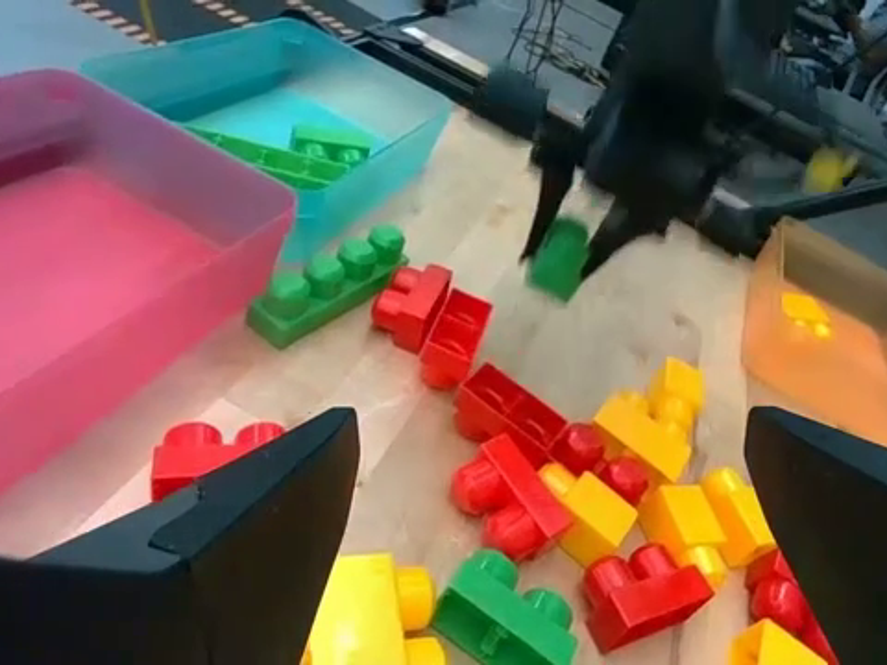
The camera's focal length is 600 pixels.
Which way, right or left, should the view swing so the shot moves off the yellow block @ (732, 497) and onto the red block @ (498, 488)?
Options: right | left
left
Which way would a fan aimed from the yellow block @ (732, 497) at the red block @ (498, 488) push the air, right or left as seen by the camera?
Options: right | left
left
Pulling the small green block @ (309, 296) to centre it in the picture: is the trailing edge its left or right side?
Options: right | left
left
